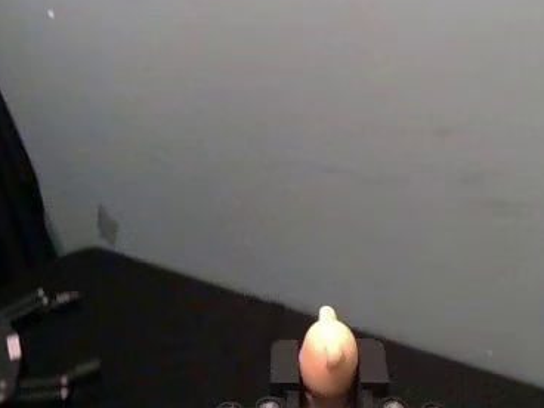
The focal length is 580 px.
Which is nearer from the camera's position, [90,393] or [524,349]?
[524,349]

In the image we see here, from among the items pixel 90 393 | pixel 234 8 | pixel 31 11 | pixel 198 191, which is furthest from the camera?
pixel 31 11

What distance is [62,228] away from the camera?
105.9 cm

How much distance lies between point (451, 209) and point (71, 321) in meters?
0.521

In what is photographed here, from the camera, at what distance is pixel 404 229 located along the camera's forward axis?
0.511 meters

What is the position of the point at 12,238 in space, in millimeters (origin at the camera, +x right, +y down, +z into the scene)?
(-453, 60, 1042)

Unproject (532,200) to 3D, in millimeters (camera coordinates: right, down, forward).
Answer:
(190, -3, 415)

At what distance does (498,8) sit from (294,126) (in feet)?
0.742

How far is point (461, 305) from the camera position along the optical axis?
50.2cm

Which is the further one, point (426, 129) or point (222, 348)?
point (222, 348)

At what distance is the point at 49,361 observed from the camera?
69.3 cm

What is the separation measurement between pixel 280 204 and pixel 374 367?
18.47 inches

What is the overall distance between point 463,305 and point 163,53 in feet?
1.345

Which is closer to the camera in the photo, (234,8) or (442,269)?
(442,269)

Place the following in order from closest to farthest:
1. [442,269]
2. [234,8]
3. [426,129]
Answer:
1. [426,129]
2. [442,269]
3. [234,8]

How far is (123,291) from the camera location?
804 mm

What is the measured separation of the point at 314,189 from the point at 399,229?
3.85 inches

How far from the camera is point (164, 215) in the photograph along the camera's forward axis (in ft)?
2.592

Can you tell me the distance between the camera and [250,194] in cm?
64.2

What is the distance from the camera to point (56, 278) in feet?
2.939

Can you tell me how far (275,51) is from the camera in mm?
528

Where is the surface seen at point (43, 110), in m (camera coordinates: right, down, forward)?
(-0.355, -0.147, 0.916)

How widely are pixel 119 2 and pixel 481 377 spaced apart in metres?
0.545
